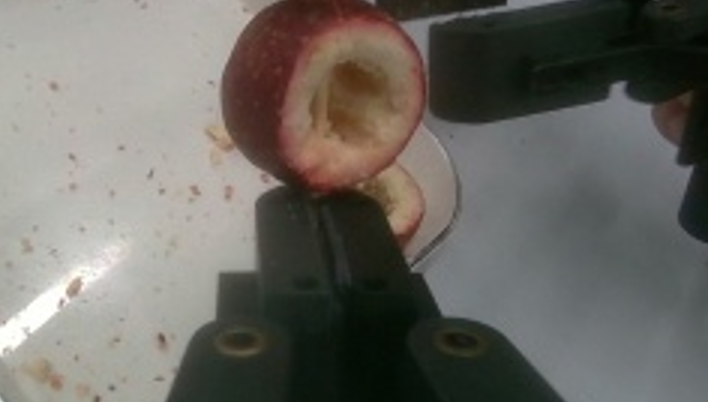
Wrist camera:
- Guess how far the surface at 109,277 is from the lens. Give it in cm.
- 14.6 cm
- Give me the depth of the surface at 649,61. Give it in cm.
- 14.9 cm
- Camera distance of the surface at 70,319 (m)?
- 0.136 m
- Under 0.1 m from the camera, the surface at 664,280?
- No
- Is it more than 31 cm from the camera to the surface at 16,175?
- No
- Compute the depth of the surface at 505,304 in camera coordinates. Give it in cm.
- 21.7 cm
